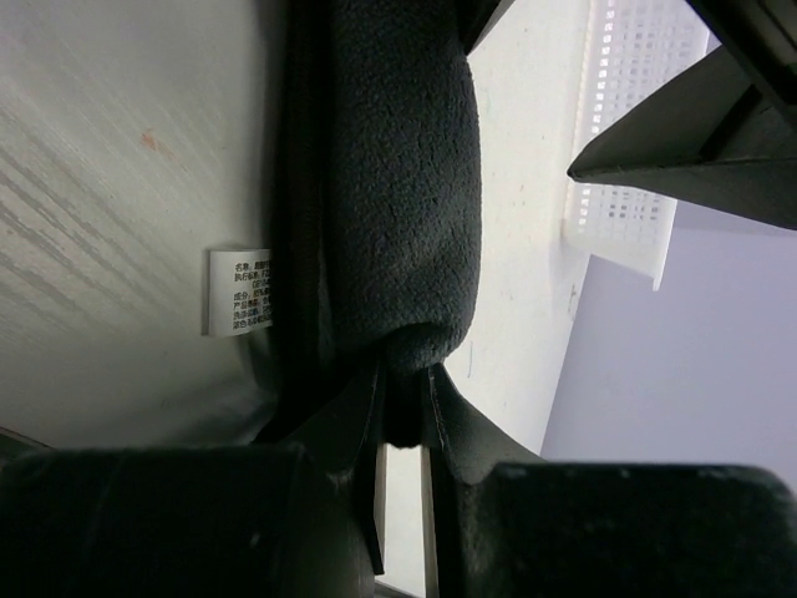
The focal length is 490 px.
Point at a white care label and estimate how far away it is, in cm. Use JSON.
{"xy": [239, 292], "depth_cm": 12.2}
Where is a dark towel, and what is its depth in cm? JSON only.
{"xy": [405, 188], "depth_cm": 11.8}
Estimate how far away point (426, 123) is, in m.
0.12
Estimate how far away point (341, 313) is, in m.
0.12
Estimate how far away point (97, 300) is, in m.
0.09
